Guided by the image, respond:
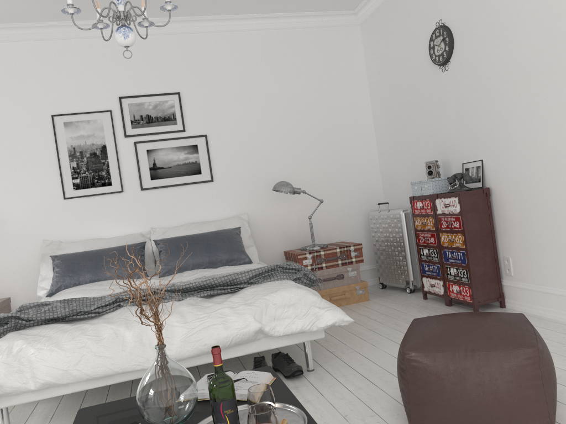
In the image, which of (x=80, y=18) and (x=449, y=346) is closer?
(x=449, y=346)

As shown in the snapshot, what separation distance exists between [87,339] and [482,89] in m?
3.20

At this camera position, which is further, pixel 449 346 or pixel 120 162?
pixel 120 162

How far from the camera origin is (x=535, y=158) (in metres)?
3.30

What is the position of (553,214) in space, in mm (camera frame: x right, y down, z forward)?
(1774, 16, 3215)

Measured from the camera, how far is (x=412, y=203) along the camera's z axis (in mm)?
4385

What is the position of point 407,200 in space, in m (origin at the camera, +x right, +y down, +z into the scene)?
(1.28, -0.12, 5.02)

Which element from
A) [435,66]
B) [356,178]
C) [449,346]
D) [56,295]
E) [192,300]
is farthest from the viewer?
[356,178]

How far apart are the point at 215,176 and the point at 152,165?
63cm

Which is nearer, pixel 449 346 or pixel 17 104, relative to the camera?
pixel 449 346

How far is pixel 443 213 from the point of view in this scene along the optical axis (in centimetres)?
394

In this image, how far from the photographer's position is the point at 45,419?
280cm

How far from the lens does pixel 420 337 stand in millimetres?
2072

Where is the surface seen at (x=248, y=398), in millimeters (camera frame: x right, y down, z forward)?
(-116, 624, 1640)

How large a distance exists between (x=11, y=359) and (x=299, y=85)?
3850mm

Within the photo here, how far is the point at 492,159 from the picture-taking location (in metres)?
3.71

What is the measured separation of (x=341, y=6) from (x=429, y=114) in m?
1.69

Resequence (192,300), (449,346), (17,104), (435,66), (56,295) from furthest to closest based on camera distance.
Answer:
(17,104) → (435,66) → (56,295) → (192,300) → (449,346)

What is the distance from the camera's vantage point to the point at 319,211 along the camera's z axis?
5.32 metres

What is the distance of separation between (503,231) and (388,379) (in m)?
1.68

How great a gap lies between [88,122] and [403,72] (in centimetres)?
308

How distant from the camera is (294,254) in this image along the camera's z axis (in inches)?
182

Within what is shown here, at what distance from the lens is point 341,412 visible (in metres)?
2.35
